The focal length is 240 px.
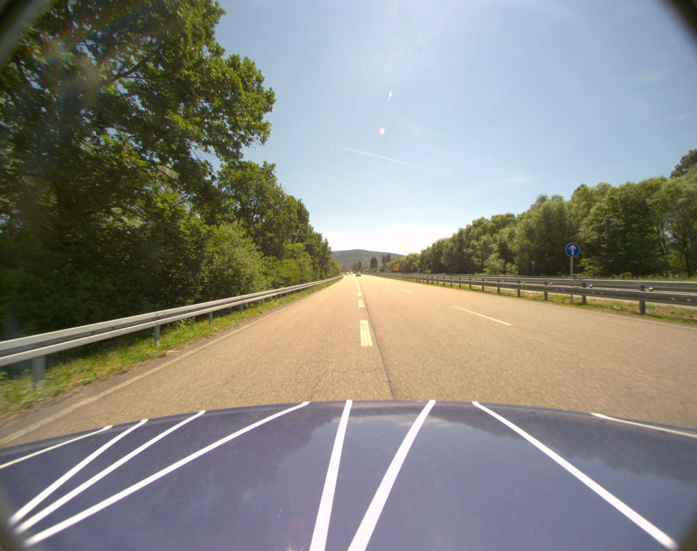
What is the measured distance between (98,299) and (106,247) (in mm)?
1629

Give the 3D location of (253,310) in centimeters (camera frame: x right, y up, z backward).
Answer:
(-475, -161, -1214)

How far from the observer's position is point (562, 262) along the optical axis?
137 ft

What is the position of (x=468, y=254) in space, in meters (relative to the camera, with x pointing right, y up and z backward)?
(27.60, 5.53, -56.93)

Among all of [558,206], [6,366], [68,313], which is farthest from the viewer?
[558,206]

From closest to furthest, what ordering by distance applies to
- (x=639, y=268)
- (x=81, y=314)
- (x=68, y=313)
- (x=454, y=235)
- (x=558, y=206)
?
1. (x=68, y=313)
2. (x=81, y=314)
3. (x=639, y=268)
4. (x=558, y=206)
5. (x=454, y=235)

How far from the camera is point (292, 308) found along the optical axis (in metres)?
12.1

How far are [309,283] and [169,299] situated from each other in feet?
55.2

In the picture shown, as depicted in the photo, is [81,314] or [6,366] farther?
[81,314]

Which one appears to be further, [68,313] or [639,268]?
[639,268]

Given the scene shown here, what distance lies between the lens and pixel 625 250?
2832 centimetres

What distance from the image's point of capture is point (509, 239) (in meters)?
52.2

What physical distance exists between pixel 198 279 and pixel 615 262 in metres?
40.8

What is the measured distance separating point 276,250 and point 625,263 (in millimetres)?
38195

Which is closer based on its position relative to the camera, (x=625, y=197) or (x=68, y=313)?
(x=68, y=313)

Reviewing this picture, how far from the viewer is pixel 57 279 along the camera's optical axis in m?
6.01

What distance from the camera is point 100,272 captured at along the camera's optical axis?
6.72 meters

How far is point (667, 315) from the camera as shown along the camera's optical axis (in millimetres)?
7693

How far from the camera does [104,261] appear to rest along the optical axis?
6958mm

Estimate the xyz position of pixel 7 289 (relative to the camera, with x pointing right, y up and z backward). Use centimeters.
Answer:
(-613, -21, -438)

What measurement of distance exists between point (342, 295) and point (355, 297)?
93.6 inches

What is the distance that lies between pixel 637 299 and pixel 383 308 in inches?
328

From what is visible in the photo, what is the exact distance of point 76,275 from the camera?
21.5ft
